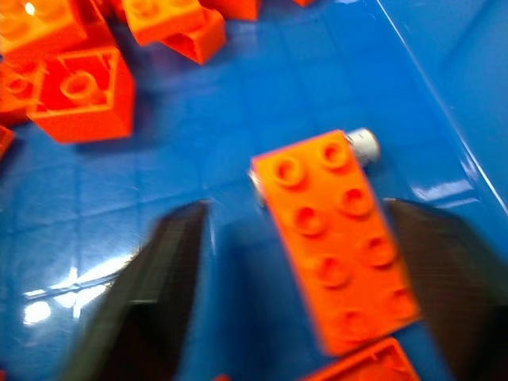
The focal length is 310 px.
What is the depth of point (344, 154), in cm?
10.1
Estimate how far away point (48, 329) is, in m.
0.100
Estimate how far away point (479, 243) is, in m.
0.069
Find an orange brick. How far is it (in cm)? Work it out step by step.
Location: (333, 237)
Edges: (296, 143), (376, 337)
Apparent size = √((376 - 296)² + (337 - 143)²) = 210 px
Physical size ≈ 6.2 cm
Distance = focal length × physical size / apparent size = 310 × 6.2 / 210 = 9.2 cm
